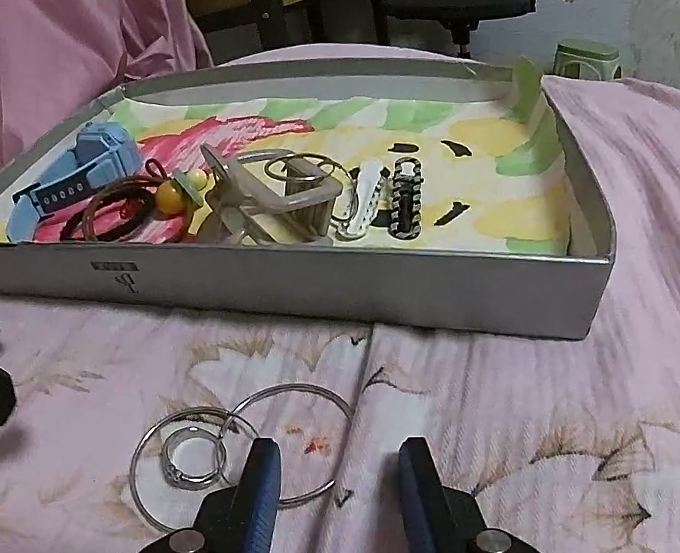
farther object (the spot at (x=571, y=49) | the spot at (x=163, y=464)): the spot at (x=571, y=49)
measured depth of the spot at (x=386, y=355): 15.1 centimetres
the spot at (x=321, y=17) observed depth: 188.5 centimetres
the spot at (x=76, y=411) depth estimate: 13.8 centimetres
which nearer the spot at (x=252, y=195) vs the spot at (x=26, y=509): the spot at (x=26, y=509)
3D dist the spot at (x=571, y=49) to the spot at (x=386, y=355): 183.3 centimetres
